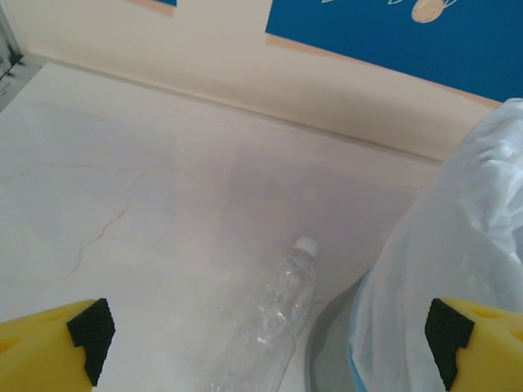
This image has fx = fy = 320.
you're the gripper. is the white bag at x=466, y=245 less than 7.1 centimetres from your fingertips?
no

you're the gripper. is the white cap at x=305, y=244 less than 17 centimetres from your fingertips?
no

